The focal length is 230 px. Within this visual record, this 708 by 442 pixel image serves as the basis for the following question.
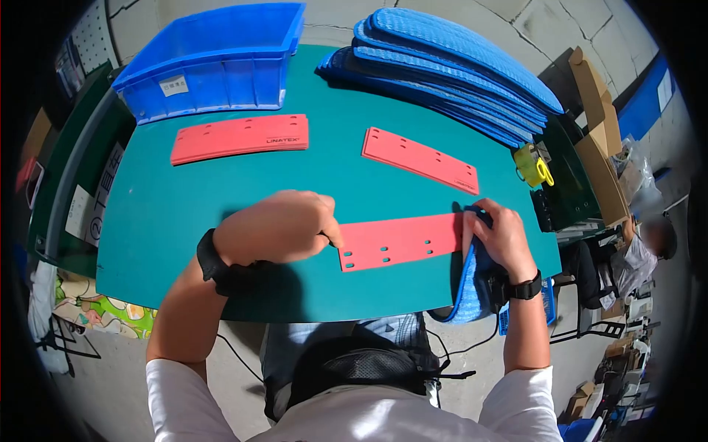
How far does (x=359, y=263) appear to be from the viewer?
0.289 meters

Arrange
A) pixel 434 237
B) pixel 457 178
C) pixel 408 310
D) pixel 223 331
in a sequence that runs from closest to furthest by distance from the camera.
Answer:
pixel 408 310 < pixel 434 237 < pixel 457 178 < pixel 223 331

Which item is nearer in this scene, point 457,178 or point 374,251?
point 374,251

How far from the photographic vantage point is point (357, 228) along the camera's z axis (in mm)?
309

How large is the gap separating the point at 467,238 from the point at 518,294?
0.394 ft

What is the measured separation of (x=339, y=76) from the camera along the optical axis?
1.158 ft

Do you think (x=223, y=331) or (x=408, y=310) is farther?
(x=223, y=331)

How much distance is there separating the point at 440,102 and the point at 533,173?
11.69 inches

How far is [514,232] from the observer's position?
0.249 meters

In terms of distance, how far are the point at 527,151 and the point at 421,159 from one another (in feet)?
1.126

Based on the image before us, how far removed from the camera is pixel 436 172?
36.2cm

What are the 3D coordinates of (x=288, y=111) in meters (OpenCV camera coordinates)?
(-0.122, -0.190, 0.339)

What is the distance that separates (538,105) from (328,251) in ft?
1.862

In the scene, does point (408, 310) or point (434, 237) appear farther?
point (434, 237)

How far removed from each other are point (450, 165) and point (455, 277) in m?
0.198

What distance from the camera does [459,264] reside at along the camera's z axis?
0.325 metres

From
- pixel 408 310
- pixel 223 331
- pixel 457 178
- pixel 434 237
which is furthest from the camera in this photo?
pixel 223 331

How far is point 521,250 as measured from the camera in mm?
242

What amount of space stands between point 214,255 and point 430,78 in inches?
16.99

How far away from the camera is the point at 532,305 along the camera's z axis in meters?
0.226

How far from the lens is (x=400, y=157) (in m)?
0.352

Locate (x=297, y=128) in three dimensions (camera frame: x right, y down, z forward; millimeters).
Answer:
(-95, -144, 312)

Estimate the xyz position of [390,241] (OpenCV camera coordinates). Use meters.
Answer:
(0.042, 0.025, 0.311)
